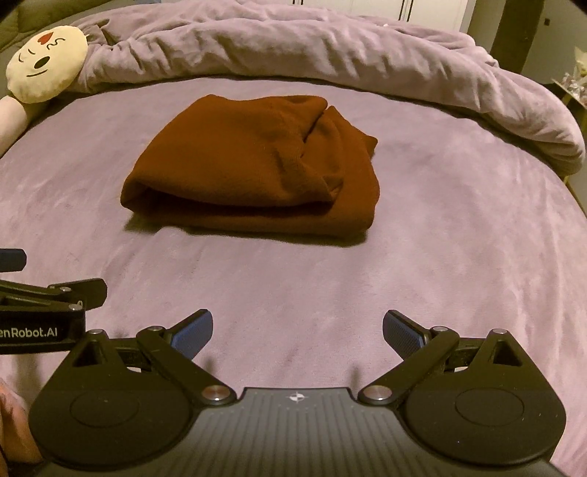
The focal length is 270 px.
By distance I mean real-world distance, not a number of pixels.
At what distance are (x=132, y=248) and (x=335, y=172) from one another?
20.7cm

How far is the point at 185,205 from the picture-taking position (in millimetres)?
240

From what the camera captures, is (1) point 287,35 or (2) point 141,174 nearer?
(2) point 141,174

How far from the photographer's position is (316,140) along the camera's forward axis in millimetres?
283

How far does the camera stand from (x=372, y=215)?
238 millimetres

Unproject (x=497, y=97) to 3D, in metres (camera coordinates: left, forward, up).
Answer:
(-0.418, 0.391, 0.317)

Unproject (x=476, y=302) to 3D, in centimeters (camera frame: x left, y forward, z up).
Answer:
(-16.9, 21.6, -5.1)

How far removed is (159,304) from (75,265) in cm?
12.0

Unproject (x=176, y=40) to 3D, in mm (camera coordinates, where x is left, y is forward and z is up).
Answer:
(271, 436, 468)

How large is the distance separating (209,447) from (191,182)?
217 mm

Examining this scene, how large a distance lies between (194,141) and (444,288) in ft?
0.902

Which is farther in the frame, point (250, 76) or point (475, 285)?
point (250, 76)

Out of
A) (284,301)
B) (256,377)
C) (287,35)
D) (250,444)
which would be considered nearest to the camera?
(250,444)

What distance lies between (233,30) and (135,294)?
1.795 ft

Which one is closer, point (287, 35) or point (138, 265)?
point (138, 265)

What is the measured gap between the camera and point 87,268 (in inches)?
8.40

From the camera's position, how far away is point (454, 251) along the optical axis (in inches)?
9.87

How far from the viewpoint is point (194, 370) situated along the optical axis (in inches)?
2.53

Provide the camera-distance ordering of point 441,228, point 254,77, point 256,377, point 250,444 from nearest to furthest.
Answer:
1. point 250,444
2. point 256,377
3. point 441,228
4. point 254,77

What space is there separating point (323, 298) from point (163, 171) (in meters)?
0.177

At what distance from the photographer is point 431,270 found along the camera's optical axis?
235mm

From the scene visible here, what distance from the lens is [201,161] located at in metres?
0.228

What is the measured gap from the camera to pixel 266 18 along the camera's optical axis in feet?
1.867
